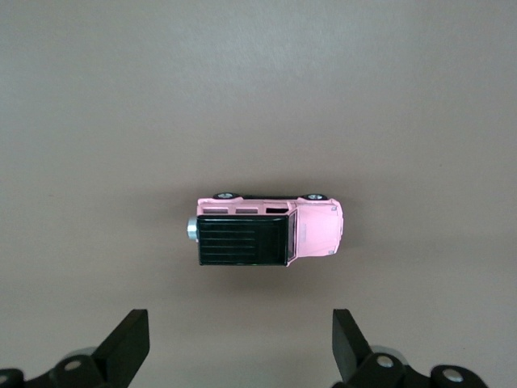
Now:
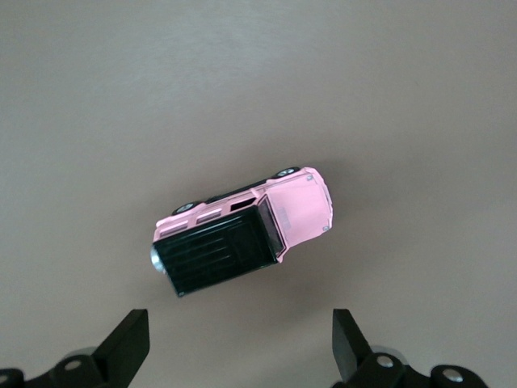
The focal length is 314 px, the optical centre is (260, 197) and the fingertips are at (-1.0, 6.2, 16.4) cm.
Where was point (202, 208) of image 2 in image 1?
[240, 201]
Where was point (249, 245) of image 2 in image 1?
[271, 244]
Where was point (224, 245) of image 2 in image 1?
[252, 237]
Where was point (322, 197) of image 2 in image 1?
[337, 227]
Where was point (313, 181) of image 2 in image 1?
[336, 212]
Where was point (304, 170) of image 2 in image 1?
[331, 201]
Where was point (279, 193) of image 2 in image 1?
[306, 212]
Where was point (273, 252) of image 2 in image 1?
[286, 256]
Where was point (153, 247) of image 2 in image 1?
[195, 219]
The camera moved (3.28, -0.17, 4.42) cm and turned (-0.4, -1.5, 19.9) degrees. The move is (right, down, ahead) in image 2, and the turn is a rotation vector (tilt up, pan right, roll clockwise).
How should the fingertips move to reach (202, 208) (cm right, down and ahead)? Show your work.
Same point in image 1: (240, 201)
Lens distortion: small
Corrected for the turn = (240, 201) rotated by (0.4, 1.5, -19.9) degrees = (250, 204)
Shift in x = 250 - 202 = 48 px
Pixels from centre = 250 - 260 = -10 px
Depth = (focal length * move right - pixels from centre * move ahead) / shift = (314 * 3.28 - (-10) * 4.42) / 48 = (1029.92 - (-44.2)) / 48 = 1074.12 / 48 = 22.4 cm
Right of the camera = (x - centre x) * depth / focal length = (202 - 260) * 22.4 / 314 = -4.1 cm
Down from the camera = (y - centre y) * depth / focal length = (208 - 197) * 22.4 / 314 = 0.8 cm
From the fingertips = (right, down, depth) - fingertips = (-4.1, 0.8, 22.4) - (-1.0, 6.2, 16.4) = (-3.1, -5.4, 6.0) cm
Would the fingertips close on that exact spot? no
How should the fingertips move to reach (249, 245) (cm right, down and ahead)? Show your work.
Same point in image 1: (271, 244)
Lens distortion: small
Corrected for the turn = (271, 244) rotated by (0.4, 1.5, -19.9) degrees = (294, 234)
Shift in x = 294 - 249 = 45 px
Pixels from centre = 294 - 260 = 34 px
Depth = (focal length * move right - pixels from centre * move ahead) / shift = (314 * 3.28 - 34 * 4.42) / 45 = (1029.92 - 150.28) / 45 = 879.64 / 45 = 19.5 cm
Right of the camera = (x - centre x) * depth / focal length = (249 - 260) * 19.5 / 314 = -0.7 cm
Down from the camera = (y - centre y) * depth / focal length = (245 - 197) * 19.5 / 314 = 3.0 cm
From the fingertips = (right, down, depth) - fingertips = (-0.7, 3.0, 19.5) - (-1.0, 6.2, 16.4) = (0.3, -3.2, 3.1) cm
Would the fingertips close on that exact spot? no
